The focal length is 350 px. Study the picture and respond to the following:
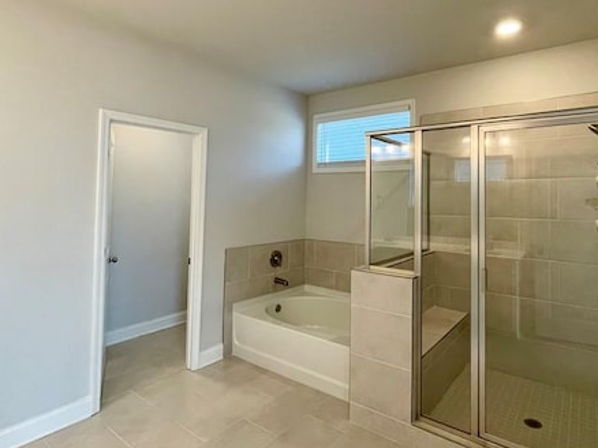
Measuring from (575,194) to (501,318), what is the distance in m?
0.99

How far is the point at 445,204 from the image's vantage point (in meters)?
2.32

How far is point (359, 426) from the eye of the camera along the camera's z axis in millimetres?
2402

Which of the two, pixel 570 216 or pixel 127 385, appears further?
pixel 127 385

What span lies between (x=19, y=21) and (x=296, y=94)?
7.75 feet

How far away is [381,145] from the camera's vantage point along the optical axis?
2.51 meters

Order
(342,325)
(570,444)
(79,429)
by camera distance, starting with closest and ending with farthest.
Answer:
(570,444) < (79,429) < (342,325)

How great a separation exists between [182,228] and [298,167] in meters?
1.60

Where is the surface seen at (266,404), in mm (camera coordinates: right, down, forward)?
(-198, 1272, 2703)

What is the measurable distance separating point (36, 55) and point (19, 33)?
0.42 ft

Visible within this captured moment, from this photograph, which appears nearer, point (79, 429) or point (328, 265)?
point (79, 429)

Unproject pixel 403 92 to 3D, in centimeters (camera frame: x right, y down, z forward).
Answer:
(104, -130, 322)

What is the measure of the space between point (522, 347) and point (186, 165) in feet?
12.7

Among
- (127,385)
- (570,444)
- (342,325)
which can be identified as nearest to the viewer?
(570,444)

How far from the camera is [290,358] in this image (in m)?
3.07

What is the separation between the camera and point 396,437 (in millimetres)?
2232

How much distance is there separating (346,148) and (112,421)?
116 inches

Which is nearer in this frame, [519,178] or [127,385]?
[519,178]

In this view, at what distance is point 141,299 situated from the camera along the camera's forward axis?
416 cm

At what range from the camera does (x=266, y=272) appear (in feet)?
12.3

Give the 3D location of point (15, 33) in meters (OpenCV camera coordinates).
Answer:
(-1.64, -1.13, 2.18)

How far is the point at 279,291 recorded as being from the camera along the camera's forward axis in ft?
12.7

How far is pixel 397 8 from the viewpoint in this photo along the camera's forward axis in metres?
2.01
